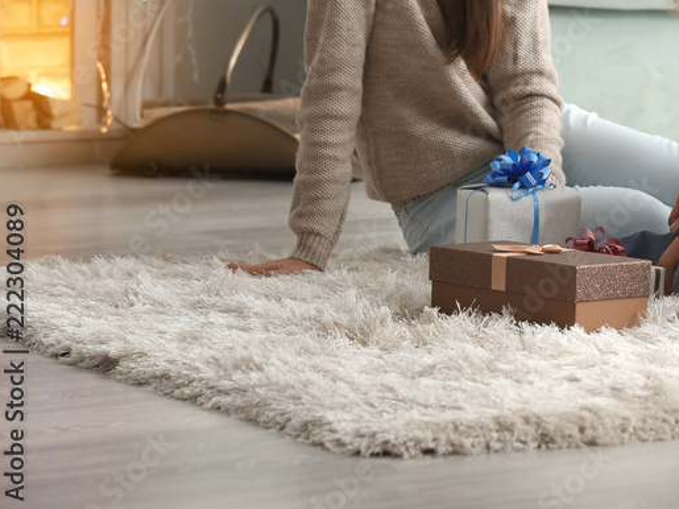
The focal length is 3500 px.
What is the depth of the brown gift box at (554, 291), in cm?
388.8
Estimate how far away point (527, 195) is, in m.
4.137
